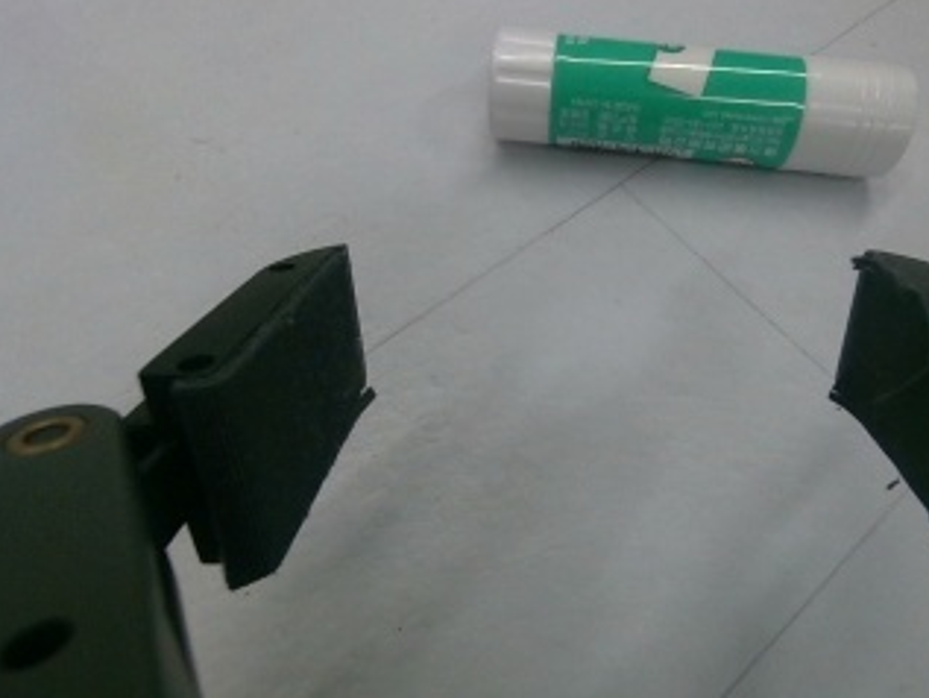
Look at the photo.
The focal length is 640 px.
how long is the glue stick actually, not in the image
(in cm) No need to be exact. Don't use digits. Nine centimetres
How far off is the glue stick from whoever took this picture? (in cm) No need to be exact. Don't use digits. Fourteen centimetres
